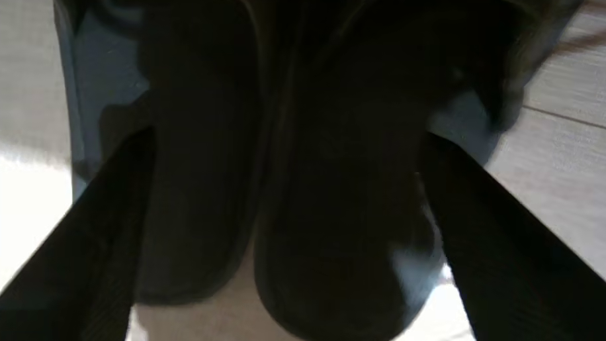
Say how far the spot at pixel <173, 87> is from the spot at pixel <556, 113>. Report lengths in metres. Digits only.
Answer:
0.151
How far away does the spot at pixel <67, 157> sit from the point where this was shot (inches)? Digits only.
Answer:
6.4
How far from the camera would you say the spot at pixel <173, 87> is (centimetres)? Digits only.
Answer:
16.0
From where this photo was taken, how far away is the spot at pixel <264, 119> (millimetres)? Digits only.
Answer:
165
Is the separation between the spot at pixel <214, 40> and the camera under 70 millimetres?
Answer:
No
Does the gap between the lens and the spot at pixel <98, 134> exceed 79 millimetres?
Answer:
Yes
